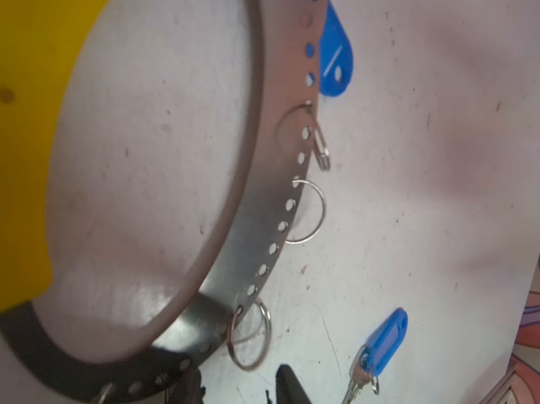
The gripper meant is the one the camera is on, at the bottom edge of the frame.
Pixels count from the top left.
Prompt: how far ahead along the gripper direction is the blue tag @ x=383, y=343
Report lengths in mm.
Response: approximately 59mm

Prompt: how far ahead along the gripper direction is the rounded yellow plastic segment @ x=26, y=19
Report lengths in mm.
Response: approximately 6mm

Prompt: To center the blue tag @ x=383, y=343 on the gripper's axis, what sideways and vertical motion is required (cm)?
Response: right: 8.9cm / down: 5.0cm

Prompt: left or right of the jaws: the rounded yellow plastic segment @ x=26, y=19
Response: left

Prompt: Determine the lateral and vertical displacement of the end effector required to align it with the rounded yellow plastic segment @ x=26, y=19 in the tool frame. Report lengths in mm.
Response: left: 41mm / up: 96mm

